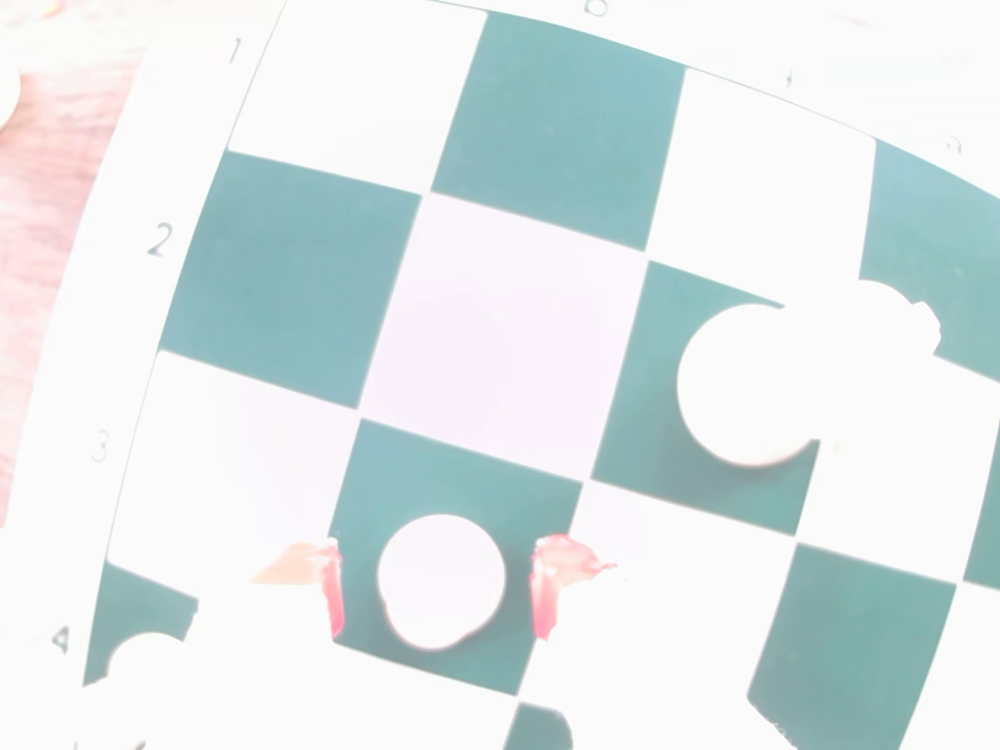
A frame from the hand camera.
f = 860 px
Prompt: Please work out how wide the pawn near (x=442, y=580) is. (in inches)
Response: about 0.8 in

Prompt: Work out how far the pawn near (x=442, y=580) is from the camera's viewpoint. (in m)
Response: about 0.128 m

